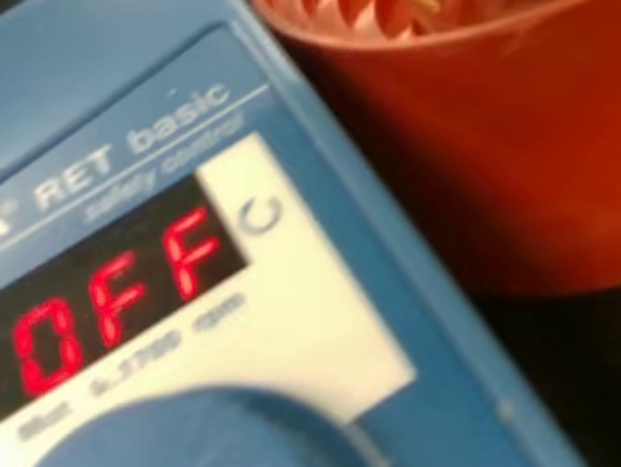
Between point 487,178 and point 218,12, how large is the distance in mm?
44

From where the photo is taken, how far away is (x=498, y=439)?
0.316ft

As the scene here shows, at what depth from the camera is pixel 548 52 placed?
126 mm

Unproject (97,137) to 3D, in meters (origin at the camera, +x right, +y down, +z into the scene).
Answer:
(-0.027, -0.012, 0.132)

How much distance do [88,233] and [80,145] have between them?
0.046 feet

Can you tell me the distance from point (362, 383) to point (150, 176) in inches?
1.60

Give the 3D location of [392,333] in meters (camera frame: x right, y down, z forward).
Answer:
(0.009, 0.010, 0.105)

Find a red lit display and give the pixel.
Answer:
(117,308)

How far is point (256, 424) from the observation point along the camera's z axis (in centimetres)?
9.1

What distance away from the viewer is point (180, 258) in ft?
0.387

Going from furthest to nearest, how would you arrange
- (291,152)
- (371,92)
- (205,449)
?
(371,92)
(291,152)
(205,449)

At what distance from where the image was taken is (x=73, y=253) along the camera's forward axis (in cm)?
12.3

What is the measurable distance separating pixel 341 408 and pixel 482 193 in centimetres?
5.5

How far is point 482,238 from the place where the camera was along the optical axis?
0.155 m

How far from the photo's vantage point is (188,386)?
0.357 ft

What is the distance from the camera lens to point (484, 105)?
13.5 centimetres

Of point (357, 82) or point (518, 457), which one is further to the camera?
point (357, 82)
